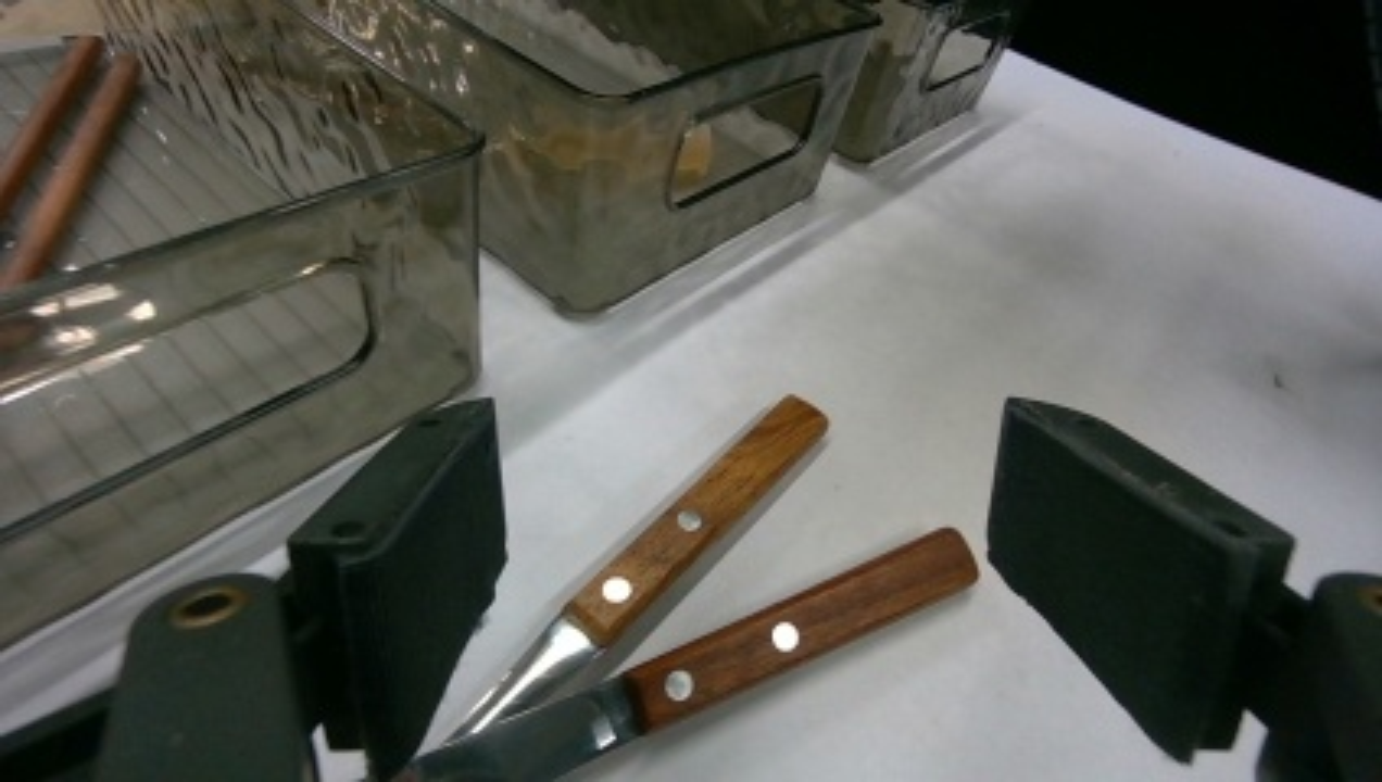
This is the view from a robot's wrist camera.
To grasp the wooden handle at [924, 571], the gripper must open about 13 millimeters.
